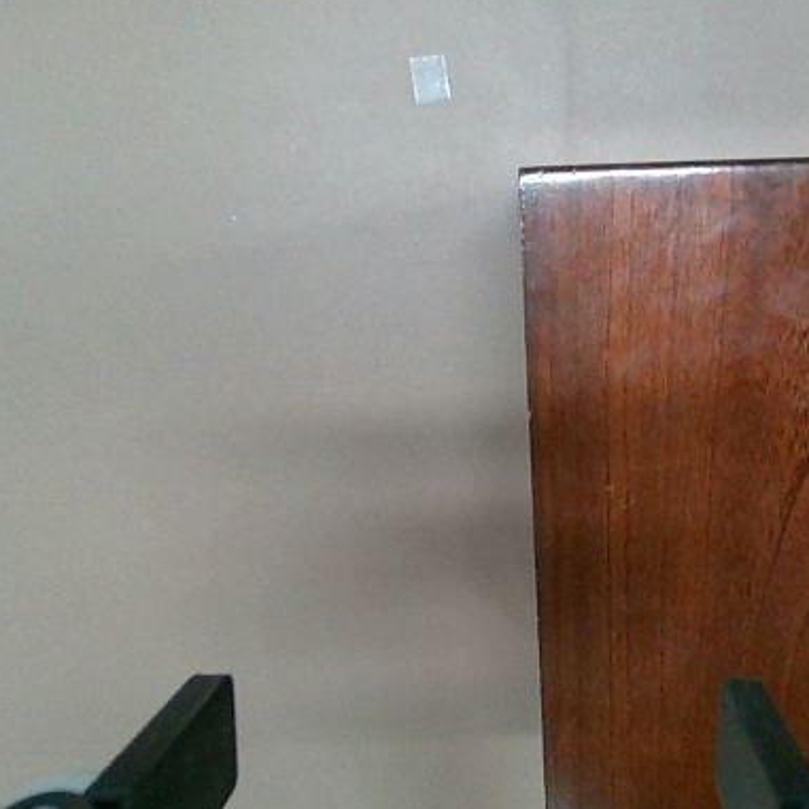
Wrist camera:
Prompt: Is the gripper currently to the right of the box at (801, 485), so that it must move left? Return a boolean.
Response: False

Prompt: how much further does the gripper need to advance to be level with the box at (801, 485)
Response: 9.1 in.

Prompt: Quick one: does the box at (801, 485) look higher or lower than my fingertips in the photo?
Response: Higher.

